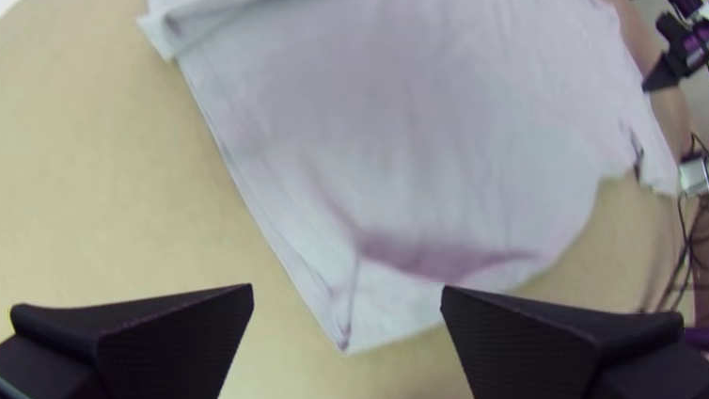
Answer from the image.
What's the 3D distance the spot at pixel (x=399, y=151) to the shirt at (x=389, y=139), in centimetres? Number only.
1
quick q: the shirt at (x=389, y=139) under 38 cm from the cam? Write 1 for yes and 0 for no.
1
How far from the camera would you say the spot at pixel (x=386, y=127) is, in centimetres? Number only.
23
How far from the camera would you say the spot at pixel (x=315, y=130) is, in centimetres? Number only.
22
